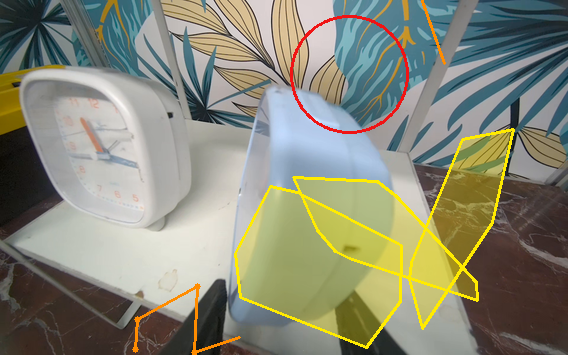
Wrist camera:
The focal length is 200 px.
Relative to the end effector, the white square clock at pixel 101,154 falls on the left.
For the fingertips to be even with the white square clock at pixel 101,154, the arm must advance 6 cm.
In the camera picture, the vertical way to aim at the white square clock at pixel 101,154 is up.
